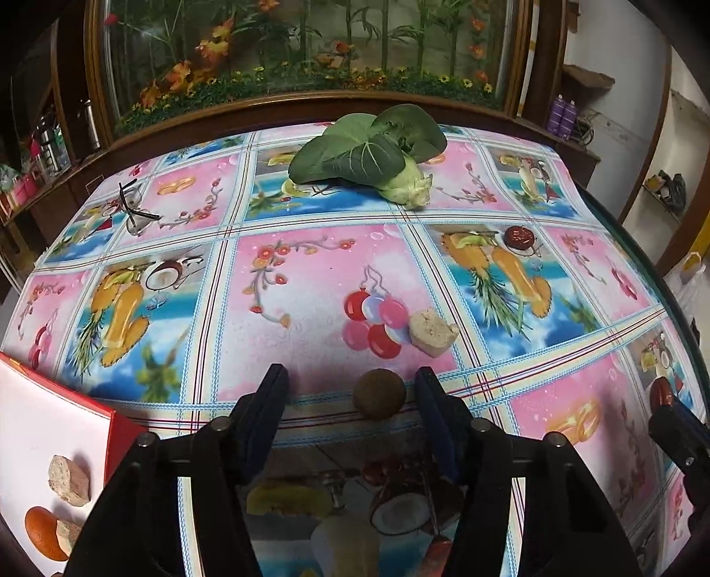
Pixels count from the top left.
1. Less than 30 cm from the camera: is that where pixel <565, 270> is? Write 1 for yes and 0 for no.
1
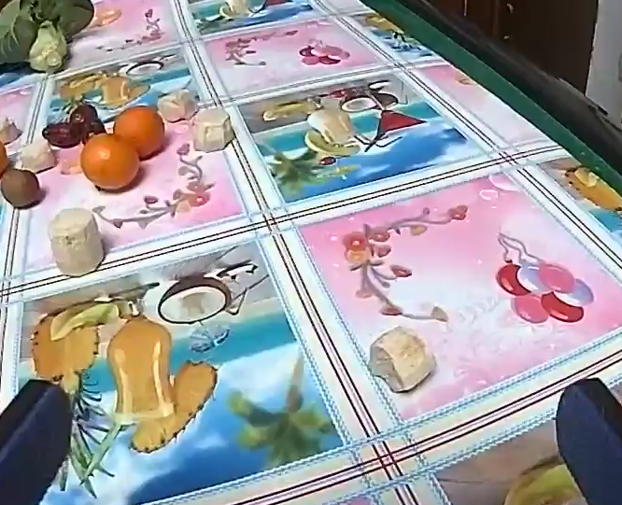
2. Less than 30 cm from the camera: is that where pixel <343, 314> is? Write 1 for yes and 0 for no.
1
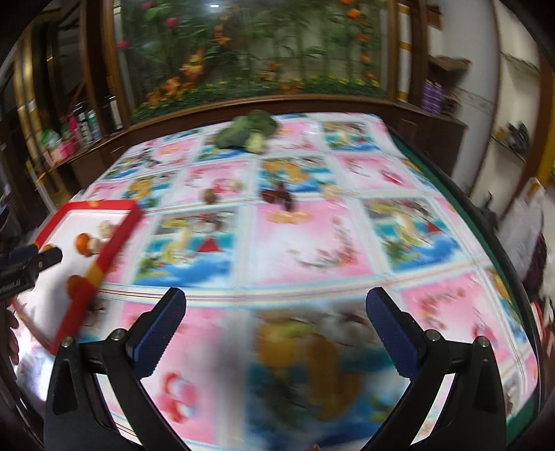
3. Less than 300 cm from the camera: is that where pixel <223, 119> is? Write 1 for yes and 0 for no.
1
